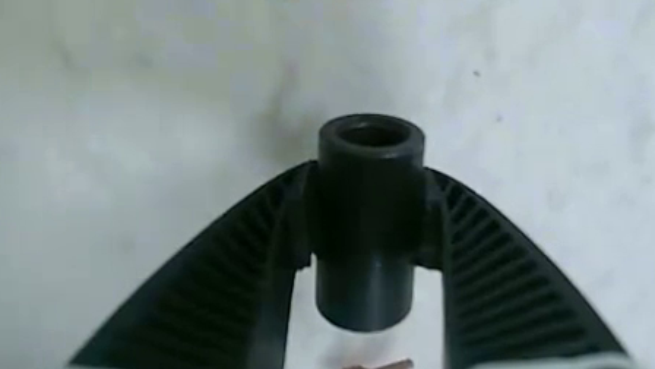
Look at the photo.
1. how long the held sleeve seen at (370,239) in real life
[centimetres]
4.0
2. Is the breadth of the held sleeve seen at (370,239) smaller than 4 centimeters? True or false?
true
